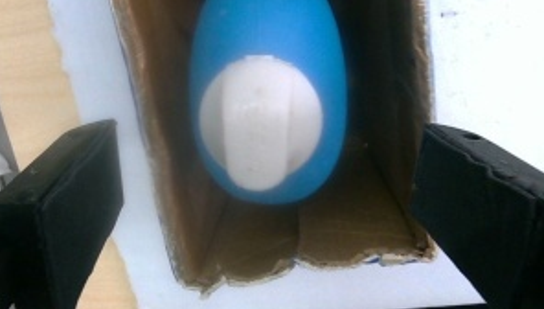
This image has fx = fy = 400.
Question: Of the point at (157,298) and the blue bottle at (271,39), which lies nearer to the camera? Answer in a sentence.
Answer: Between the blue bottle at (271,39) and the point at (157,298), the nearer to the camera turns out to be the blue bottle at (271,39).

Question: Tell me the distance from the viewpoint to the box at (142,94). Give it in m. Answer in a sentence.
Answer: From the viewpoint of this photo, the box at (142,94) is 0.137 meters away.

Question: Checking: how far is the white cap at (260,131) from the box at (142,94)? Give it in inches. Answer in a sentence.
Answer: The straight-line distance between the white cap at (260,131) and the box at (142,94) is 2.4 inches.

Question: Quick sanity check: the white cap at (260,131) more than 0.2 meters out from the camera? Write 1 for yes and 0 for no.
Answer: 0

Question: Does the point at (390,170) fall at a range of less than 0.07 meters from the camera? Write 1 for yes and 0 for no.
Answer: 0

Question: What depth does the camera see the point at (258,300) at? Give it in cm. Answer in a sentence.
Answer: Looking through the camera, the point at (258,300) is about 34.3 centimeters away.

